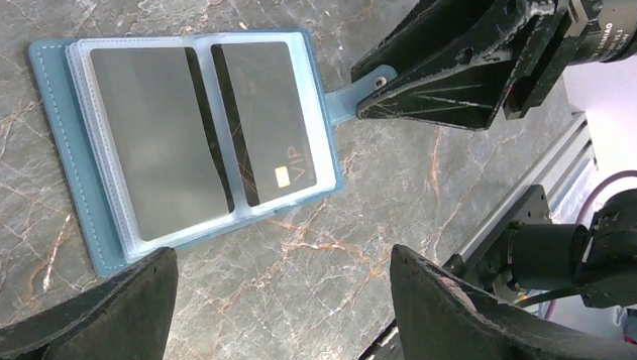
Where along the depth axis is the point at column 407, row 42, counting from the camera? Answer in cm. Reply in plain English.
In camera coordinates, the point at column 407, row 42 has a depth of 27 centimetres.

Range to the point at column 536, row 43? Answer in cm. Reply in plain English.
From the lens, the point at column 536, row 43 is about 21 centimetres away.

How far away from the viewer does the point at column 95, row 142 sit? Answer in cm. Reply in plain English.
In camera coordinates, the point at column 95, row 142 has a depth of 18 centimetres.

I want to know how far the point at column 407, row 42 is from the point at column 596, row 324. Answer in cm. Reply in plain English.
As the crow flies, the point at column 407, row 42 to the point at column 596, row 324 is 52 centimetres.

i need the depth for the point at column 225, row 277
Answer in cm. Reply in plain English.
The distance from the camera to the point at column 225, row 277 is 23 centimetres.

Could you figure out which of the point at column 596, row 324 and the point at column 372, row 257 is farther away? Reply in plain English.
Between the point at column 372, row 257 and the point at column 596, row 324, the one that lies farther from the camera is the point at column 596, row 324.

